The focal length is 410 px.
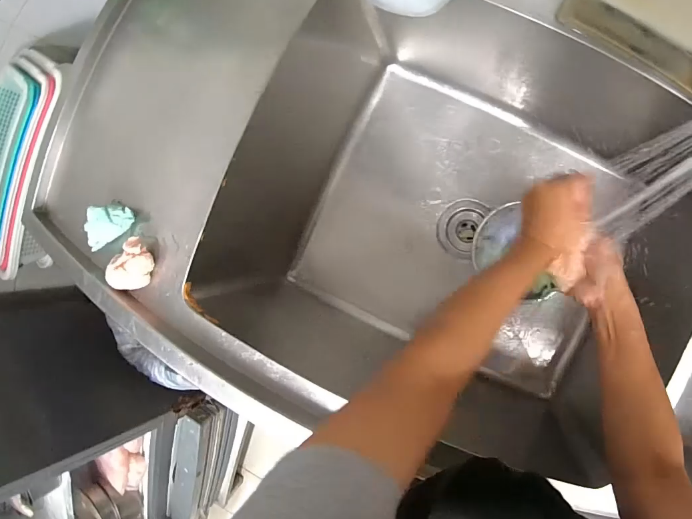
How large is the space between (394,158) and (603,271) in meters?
0.506

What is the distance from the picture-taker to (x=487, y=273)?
381 millimetres

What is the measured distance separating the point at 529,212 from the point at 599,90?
1.311ft

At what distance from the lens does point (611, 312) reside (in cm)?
36.6

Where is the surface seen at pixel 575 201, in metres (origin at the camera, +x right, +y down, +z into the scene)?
(0.245, -0.062, 0.390)

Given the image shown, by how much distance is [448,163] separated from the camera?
77.8 centimetres

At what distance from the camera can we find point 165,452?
99.2 cm

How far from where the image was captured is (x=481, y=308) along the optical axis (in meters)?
0.351

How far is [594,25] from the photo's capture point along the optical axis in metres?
0.355

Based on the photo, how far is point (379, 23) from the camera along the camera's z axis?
0.621 meters

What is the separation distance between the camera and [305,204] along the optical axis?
0.818m

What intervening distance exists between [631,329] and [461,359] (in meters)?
0.199

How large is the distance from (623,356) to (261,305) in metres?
0.698

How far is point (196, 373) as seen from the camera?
1.579ft

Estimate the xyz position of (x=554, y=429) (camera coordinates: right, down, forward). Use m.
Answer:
(0.373, 0.333, 0.654)

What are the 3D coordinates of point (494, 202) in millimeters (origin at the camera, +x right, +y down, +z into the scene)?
(291, -113, 764)
